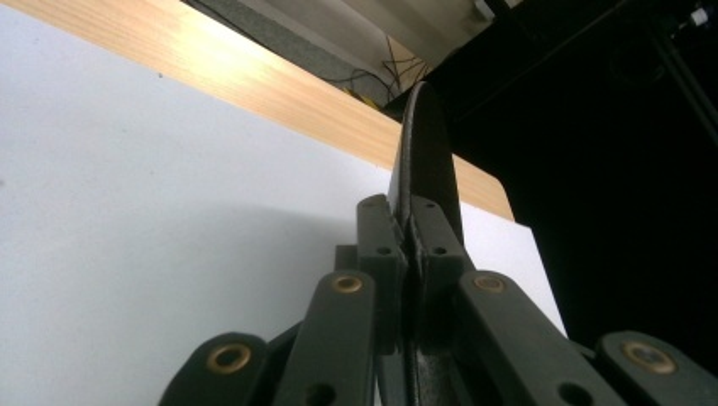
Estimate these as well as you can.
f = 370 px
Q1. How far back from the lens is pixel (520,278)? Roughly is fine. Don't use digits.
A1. Fifty-two centimetres.

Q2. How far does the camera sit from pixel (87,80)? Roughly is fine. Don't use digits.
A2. Nineteen centimetres.

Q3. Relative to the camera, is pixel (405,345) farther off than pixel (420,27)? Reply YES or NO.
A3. NO.

